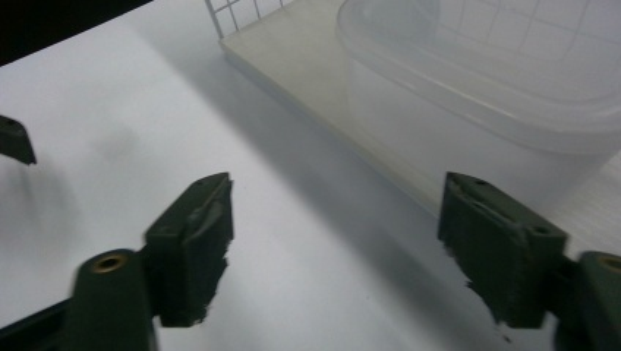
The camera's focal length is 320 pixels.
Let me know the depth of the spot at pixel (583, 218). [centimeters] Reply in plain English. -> The spot at pixel (583, 218) appears at a camera distance of 13.9 cm.
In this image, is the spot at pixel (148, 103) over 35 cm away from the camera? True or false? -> false
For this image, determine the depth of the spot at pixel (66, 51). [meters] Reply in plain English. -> In this image, the depth of the spot at pixel (66, 51) is roughly 0.328 m.
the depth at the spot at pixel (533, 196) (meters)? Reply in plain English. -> The spot at pixel (533, 196) appears at a camera distance of 0.133 m.
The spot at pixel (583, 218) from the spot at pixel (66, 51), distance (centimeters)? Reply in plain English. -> The spot at pixel (66, 51) lies at a distance from the spot at pixel (583, 218) of about 44.4 cm.
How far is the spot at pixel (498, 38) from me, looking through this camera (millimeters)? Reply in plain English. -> From the viewpoint of this photo, the spot at pixel (498, 38) is 226 mm away.
